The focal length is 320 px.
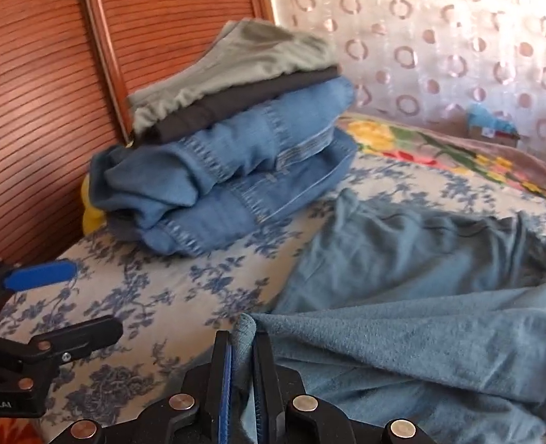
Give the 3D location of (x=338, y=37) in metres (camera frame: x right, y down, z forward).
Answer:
(0.452, -1.206, 1.791)

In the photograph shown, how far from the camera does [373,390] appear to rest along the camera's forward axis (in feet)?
0.473

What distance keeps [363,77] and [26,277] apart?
2112 millimetres

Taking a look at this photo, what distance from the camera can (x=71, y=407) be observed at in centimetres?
15.8

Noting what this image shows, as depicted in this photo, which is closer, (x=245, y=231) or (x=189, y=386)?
(x=189, y=386)

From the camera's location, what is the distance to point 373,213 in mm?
293

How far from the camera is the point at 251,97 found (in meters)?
0.260

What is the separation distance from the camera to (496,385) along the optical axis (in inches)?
5.01

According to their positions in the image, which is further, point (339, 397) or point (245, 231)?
point (245, 231)

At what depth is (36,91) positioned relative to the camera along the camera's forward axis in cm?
56.0

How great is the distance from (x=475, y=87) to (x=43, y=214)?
84.11 inches

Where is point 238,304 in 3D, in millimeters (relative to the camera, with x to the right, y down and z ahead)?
(-25, 61, 228)

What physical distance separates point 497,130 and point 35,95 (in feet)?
6.716

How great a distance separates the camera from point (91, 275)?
0.278 meters

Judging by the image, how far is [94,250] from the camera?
0.312 metres

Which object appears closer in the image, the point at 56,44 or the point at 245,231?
the point at 245,231

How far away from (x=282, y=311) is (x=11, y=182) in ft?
2.406

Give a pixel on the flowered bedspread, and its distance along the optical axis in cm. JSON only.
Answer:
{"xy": [165, 298], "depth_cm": 24.1}
